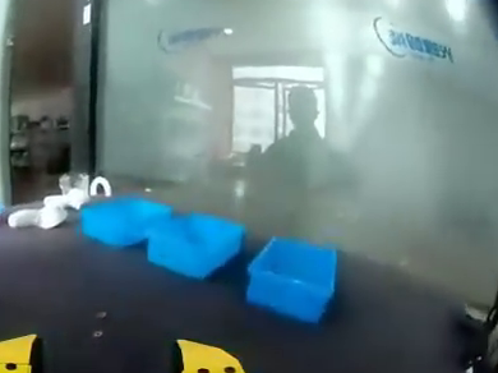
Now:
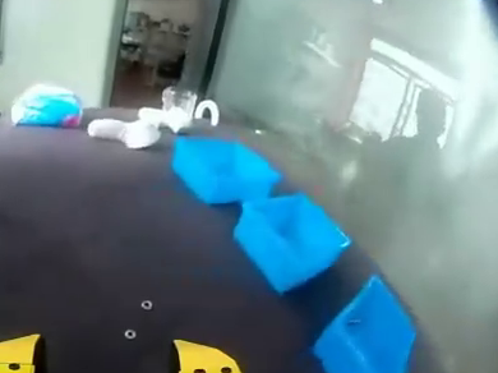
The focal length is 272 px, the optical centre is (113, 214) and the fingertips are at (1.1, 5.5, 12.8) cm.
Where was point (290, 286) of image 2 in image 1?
[210, 271]
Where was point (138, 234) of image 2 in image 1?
[75, 279]
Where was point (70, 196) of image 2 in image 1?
[13, 268]
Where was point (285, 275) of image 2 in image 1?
[202, 266]
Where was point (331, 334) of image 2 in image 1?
[255, 279]
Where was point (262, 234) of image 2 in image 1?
[174, 246]
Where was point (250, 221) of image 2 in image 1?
[161, 242]
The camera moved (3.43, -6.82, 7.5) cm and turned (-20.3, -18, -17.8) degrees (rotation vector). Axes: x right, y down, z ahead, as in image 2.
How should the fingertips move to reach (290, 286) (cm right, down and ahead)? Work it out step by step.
In image 1: (210, 271)
Lens distortion: too large to triangulate
Estimated depth ≈ 26.1 cm
Right of the camera ≈ 20.8 cm
Down from the camera ≈ 8.5 cm
Offset = (right, down, depth) − fingertips = (20.8, 8.5, 26.1) − (1.1, 5.5, 12.8) = (19.7, 3.0, 13.3) cm
Between the fingers? no
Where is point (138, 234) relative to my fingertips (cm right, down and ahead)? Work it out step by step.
In image 1: (75, 279)
Lens distortion: small
With the camera's turn undone = (75, 279) rotated by (20.3, 18, 17.8) degrees = (158, 181)
Parallax in y = 181 − 234 = -53 px
Pixels from centre = 181 − 214 = -33 px
Depth = (focal length × move down − pixels from centre × move ahead) ÷ parallax = (272 × (-6.82) − (-33) × 7.5) ÷ (-53) = (-1855.04 − (-247.5)) ÷ (-53) = -1607.54 ÷ (-53) = 30.3 cm
Right of the camera = (x − centre x) × depth ÷ focal length = (138 − 113) × 30.3 ÷ 272 = 2.8 cm
Down from the camera = (y − centre y) × depth ÷ focal length = (234 − 214) × 30.3 ÷ 272 = 2.2 cm
Offset = (right, down, depth) − fingertips = (2.8, 2.2, 30.3) − (1.1, 5.5, 12.8) = (1.7, -3.3, 17.5) cm
Between the fingers? no
